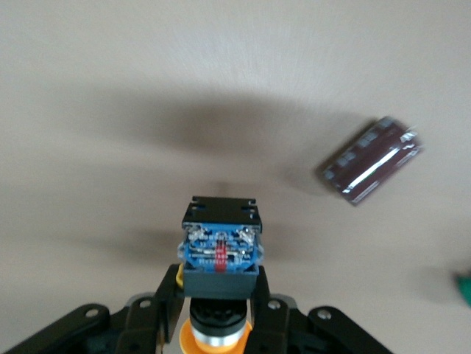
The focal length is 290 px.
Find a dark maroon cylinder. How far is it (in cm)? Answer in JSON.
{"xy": [388, 144], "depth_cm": 16.4}
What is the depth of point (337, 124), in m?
0.184
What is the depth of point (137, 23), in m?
0.166
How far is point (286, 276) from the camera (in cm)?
21.6
